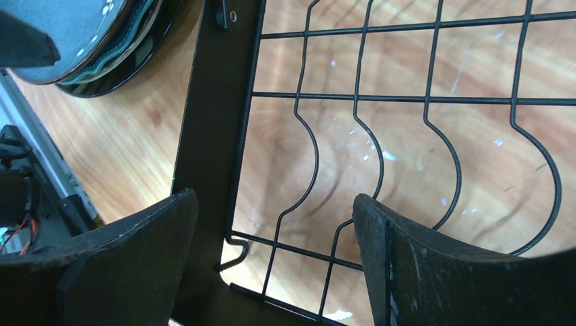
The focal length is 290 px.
Swinging the camera right or left: which one points it more at the speckled blue-grey plate seen at [81, 23]?
Answer:
Left
Which side, right or left, should the arm veer to deliberately nudge the speckled blue-grey plate seen at [81, 23]?
Answer:
Left
